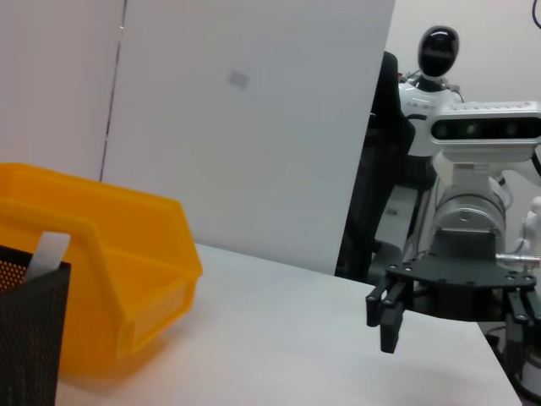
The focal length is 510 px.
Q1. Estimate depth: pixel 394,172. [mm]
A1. 1509 millimeters

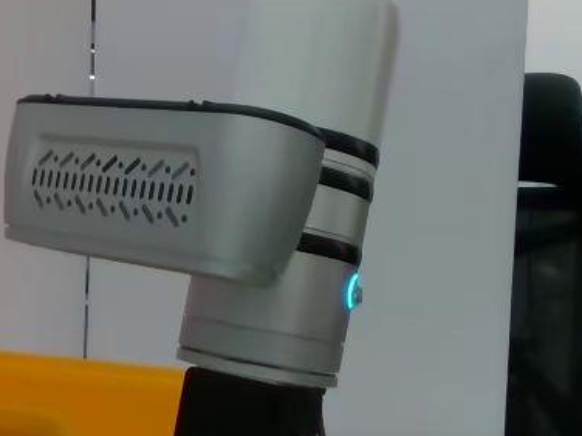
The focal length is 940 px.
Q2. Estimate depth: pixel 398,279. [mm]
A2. 835 millimeters

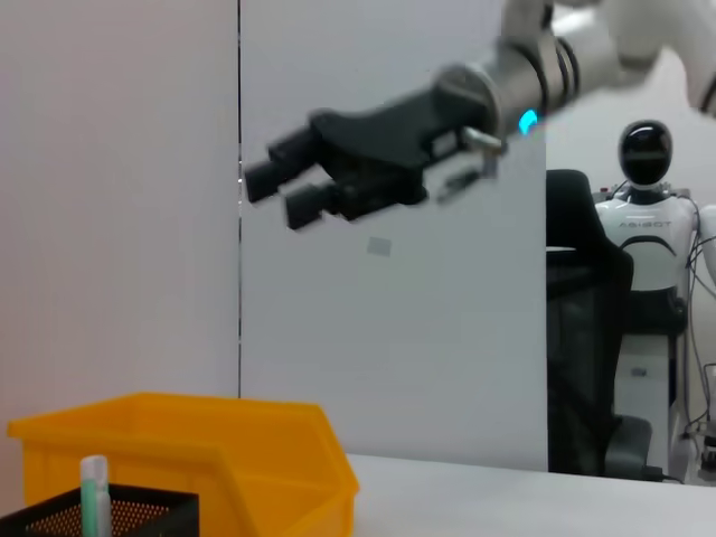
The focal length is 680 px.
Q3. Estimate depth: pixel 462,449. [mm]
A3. 837 millimeters

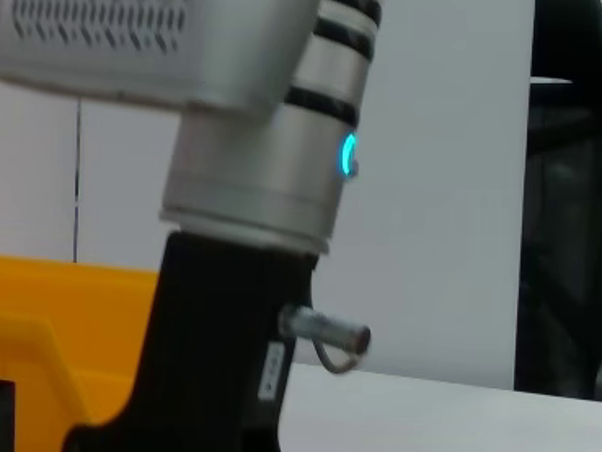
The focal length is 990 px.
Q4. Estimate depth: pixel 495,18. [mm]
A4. 811 millimeters

